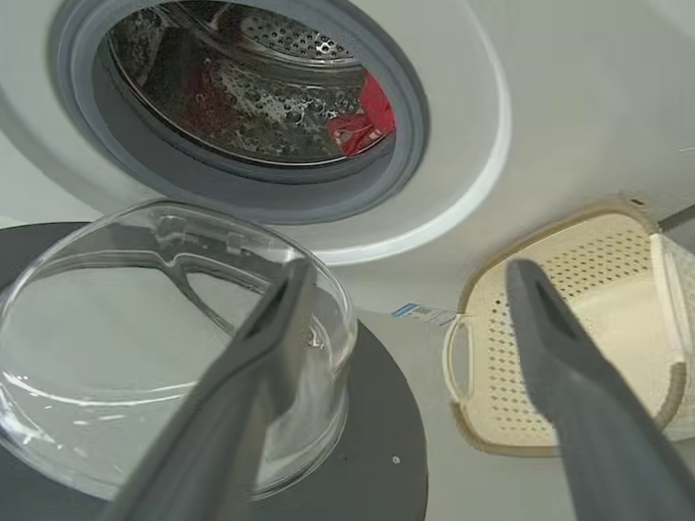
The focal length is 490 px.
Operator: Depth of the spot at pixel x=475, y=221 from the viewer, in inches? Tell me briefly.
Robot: 20.3in, roughly.
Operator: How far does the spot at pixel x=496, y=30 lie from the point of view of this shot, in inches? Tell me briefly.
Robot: Roughly 12.6in.
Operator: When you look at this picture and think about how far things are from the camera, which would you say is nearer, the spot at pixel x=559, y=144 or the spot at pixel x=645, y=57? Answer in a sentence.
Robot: The spot at pixel x=645, y=57 is nearer.
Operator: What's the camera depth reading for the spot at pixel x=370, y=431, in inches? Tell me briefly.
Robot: Roughly 17.4in.
